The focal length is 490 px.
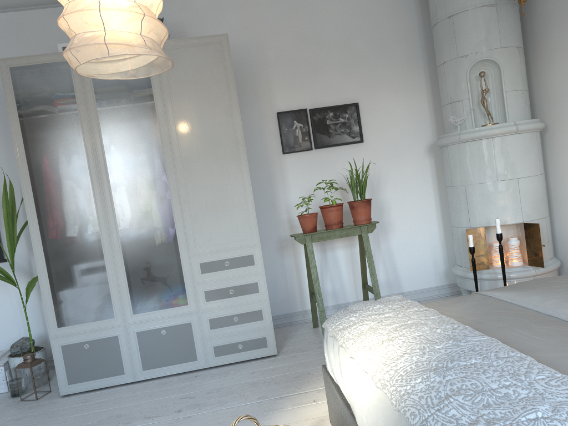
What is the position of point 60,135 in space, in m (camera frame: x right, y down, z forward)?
(-2.73, -1.05, 5.99)

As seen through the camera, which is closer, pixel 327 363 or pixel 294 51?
pixel 327 363

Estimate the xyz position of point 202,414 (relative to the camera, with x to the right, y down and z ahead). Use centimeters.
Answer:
(-43, 103, 262)

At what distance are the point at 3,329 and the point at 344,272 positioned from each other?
9.01 ft

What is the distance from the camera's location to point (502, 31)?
3.47 metres

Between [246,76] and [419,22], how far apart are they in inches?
60.7

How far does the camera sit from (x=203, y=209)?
325 centimetres

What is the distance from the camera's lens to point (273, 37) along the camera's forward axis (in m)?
3.98

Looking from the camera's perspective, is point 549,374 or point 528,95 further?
point 528,95

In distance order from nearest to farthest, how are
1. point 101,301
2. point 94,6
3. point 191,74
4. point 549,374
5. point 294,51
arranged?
point 549,374 → point 94,6 → point 191,74 → point 294,51 → point 101,301

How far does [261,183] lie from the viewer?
4.03 metres

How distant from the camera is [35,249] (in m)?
3.12

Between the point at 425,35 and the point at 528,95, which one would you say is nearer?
the point at 528,95

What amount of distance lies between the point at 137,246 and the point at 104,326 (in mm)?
2630

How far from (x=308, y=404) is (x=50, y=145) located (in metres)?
4.91

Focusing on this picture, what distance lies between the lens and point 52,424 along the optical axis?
2791 millimetres

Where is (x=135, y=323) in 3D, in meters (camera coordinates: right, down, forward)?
(-0.98, 0.67, 3.22)

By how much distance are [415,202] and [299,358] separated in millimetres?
1760

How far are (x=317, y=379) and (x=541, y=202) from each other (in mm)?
2097

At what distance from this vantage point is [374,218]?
4.16m

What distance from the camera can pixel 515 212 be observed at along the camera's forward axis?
138 inches

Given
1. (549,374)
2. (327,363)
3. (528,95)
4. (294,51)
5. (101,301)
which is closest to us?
(549,374)

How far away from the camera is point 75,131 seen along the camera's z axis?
5997 mm
